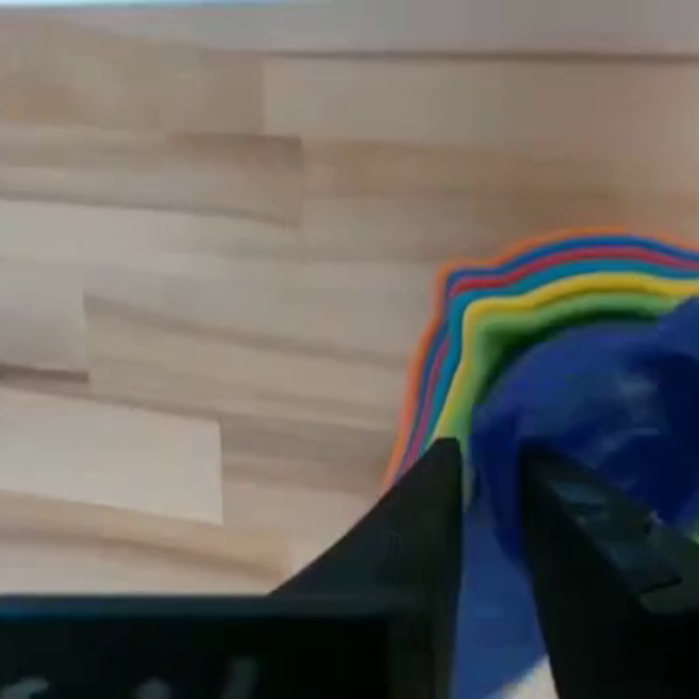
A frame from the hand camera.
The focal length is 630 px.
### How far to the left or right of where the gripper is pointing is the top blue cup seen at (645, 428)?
It comes to 2.8 cm to the right.

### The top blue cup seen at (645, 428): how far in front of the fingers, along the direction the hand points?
Roughly 0.9 cm.

